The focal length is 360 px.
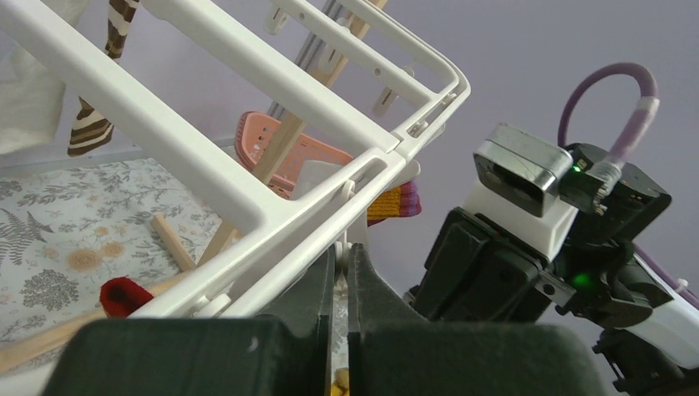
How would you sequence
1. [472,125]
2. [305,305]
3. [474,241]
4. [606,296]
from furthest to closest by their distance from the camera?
[472,125] → [606,296] → [474,241] → [305,305]

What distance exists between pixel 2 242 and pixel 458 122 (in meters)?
0.794

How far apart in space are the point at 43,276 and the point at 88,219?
0.114 metres

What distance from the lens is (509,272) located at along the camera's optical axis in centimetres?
19.4

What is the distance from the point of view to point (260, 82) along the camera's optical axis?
19.2 centimetres

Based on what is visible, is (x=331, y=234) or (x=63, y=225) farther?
(x=63, y=225)

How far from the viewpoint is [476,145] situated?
769 mm

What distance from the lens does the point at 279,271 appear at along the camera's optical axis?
0.106m

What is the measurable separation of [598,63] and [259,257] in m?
0.756

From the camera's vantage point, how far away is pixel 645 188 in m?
0.223

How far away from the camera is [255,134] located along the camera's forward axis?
2.486 feet

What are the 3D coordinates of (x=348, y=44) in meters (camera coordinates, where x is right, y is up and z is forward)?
(-0.001, 0.109, 0.256)

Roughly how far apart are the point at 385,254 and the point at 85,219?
640 mm

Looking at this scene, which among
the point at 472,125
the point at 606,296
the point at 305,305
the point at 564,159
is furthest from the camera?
the point at 472,125

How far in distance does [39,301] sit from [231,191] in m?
0.502

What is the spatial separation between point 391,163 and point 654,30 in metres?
0.703

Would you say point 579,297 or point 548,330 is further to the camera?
point 579,297

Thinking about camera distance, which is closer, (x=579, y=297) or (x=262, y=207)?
(x=262, y=207)

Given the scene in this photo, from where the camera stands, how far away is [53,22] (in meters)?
0.145

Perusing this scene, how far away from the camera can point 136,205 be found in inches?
24.81

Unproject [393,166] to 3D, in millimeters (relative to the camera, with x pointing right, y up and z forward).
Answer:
(21, 15, 168)

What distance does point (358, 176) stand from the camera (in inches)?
6.25

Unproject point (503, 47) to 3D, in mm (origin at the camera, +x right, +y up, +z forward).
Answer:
(303, 296, 703)
